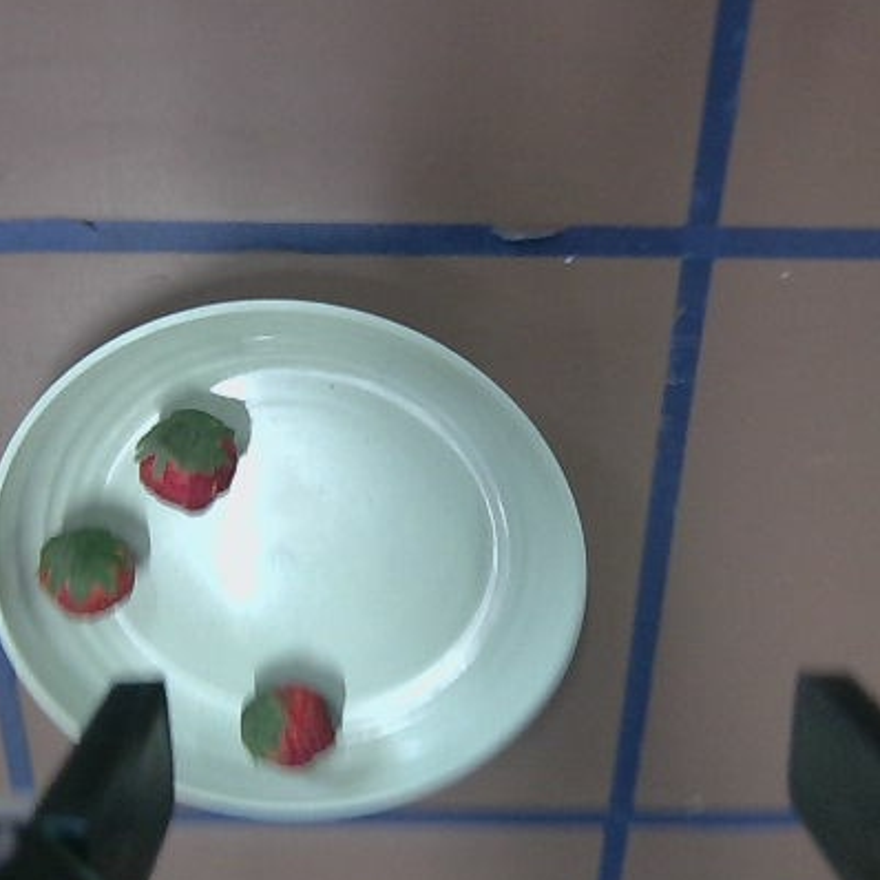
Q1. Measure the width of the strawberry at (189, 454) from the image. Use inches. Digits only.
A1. 1.2

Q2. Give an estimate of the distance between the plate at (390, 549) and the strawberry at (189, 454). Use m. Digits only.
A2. 0.082

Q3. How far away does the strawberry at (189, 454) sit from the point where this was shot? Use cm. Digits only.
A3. 31.5

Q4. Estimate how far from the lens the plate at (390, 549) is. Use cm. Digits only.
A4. 35.8

